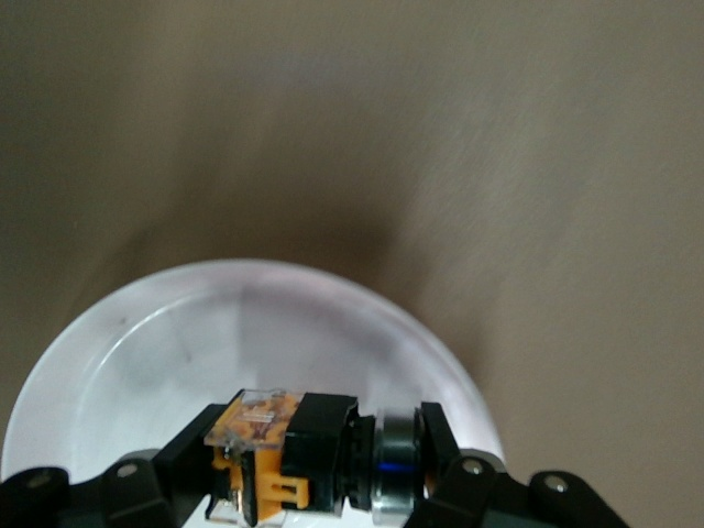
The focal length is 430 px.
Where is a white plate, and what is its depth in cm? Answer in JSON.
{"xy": [191, 334], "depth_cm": 15.7}
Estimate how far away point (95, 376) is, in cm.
15.7
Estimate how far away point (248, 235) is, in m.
0.153
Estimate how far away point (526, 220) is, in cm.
15.0
